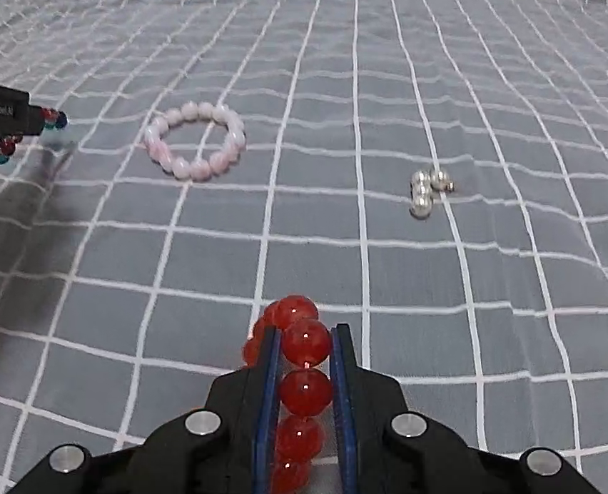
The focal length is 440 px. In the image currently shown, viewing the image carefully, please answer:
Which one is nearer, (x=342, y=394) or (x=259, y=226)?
(x=342, y=394)

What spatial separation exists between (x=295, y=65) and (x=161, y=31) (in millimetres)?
197

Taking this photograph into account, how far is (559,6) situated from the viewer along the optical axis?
22.08 inches

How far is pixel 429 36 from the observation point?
0.431 m

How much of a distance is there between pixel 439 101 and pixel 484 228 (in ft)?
0.440

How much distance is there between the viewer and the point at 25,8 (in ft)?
1.975

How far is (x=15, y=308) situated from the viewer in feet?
0.645

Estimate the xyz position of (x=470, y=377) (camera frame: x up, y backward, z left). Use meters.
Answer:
(-0.056, -0.173, -0.071)

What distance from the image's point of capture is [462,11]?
507 mm

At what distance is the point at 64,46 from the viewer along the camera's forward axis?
17.08 inches

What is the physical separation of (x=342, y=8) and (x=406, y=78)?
0.706ft

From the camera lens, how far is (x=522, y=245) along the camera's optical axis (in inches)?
8.62

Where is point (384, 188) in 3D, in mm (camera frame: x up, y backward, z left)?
(33, -248, -46)

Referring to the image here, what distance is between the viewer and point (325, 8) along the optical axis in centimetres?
48.5

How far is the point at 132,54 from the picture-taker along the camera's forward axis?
1.278ft

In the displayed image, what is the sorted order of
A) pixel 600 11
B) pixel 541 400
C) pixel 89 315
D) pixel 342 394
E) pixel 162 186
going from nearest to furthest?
pixel 342 394
pixel 541 400
pixel 89 315
pixel 162 186
pixel 600 11

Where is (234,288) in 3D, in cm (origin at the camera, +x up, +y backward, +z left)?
(-1.9, -20.5, 3.3)

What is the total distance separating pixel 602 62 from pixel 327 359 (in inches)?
21.04

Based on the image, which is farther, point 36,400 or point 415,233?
point 415,233

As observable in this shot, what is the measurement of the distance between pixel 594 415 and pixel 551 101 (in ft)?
0.923

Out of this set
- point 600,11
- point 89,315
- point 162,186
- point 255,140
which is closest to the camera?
point 89,315

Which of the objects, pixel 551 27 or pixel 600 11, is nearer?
pixel 551 27

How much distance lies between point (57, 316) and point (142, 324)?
4.8 cm
